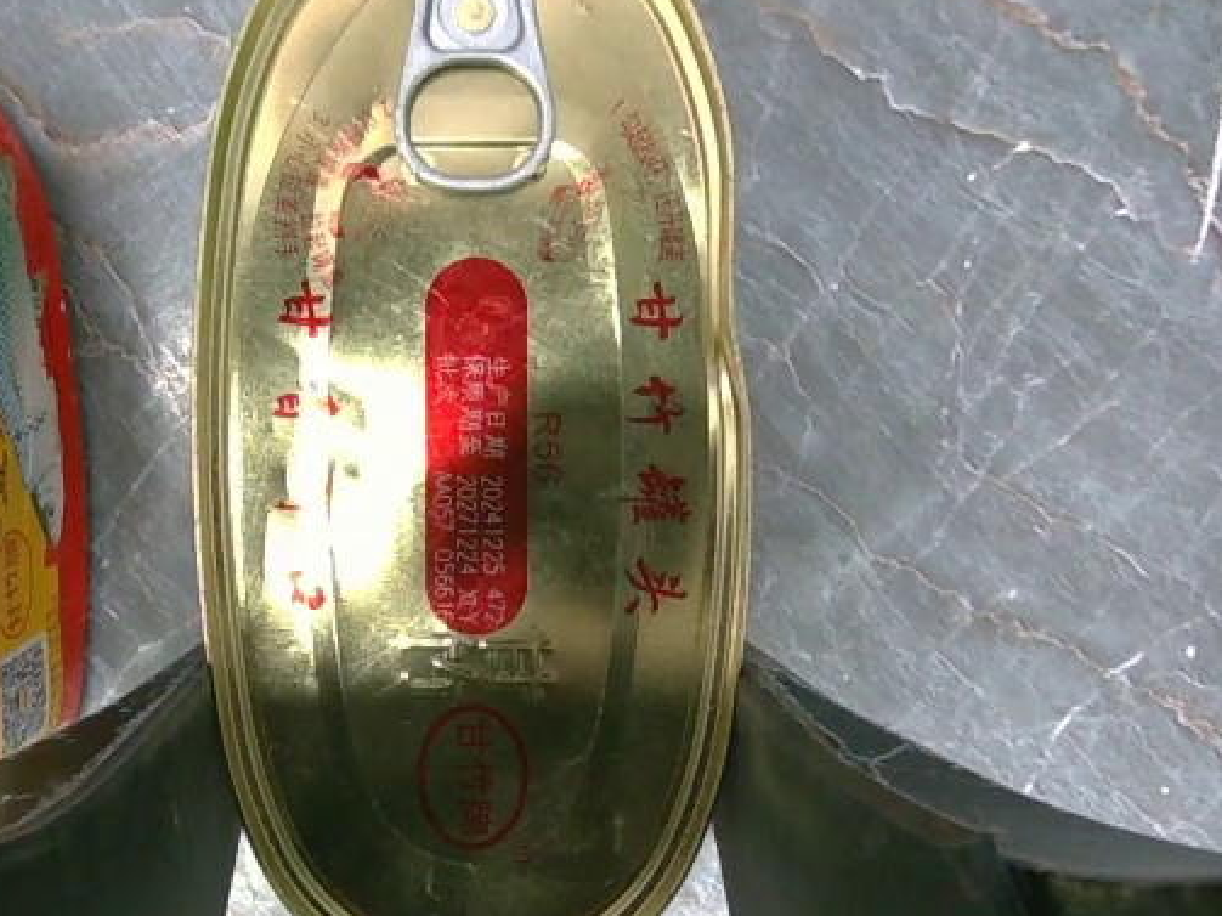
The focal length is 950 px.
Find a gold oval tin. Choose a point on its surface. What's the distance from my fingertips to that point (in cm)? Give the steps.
Where the fingertips would meet: pixel (476, 662), depth ≈ 14.9 cm
Gold oval tin: pixel (470, 479), depth ≈ 12.4 cm
Forward = object depth − fingertip depth = 12.4 − 14.9 = -2.5 cm
Right of the fingertips ≈ -0.1 cm
Down from the fingertips ≈ -2.7 cm
Total distance = √(forward² + right² + down²) = √((-2.5)² + (-0.1)² + (-2.7)²) = 3.7 cm
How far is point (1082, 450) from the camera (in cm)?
17.8
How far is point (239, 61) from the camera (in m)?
0.12
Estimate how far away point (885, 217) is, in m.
0.17
